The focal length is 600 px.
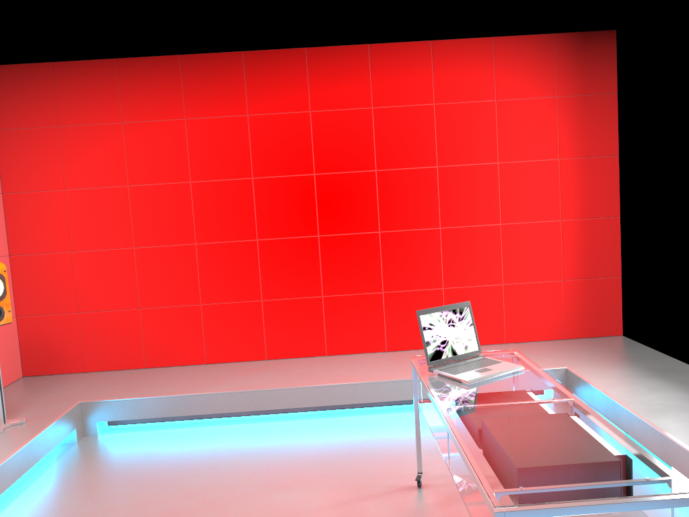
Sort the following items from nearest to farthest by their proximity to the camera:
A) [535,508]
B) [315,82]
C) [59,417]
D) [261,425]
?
[535,508] → [59,417] → [261,425] → [315,82]

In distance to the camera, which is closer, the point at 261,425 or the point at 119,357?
the point at 261,425

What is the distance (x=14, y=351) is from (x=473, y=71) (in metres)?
4.32

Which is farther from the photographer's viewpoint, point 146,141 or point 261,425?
point 146,141

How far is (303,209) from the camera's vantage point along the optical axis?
4.84 metres

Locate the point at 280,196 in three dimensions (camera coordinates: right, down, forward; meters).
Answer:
(-0.52, -0.50, 4.83)

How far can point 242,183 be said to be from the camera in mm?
4811

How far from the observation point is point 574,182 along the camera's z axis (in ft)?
16.0

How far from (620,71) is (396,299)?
256 cm

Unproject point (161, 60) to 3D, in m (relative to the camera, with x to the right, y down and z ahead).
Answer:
(-1.44, -1.56, 4.71)

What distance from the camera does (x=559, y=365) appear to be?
4261 mm

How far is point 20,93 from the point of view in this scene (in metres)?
4.70

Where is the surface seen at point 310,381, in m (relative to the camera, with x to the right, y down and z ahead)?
(-0.24, 0.88, 4.27)

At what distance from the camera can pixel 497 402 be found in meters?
2.32

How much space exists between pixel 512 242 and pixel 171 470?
3105mm

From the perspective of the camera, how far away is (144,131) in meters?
4.75

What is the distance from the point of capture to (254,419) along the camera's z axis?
428 cm

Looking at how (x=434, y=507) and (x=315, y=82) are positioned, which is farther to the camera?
(x=315, y=82)

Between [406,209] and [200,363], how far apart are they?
83.2 inches

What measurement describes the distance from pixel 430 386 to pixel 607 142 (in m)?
3.27

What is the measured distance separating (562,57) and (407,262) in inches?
81.0

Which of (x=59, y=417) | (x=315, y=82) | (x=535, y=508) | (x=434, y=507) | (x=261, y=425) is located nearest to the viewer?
(x=535, y=508)

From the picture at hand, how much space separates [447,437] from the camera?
232cm
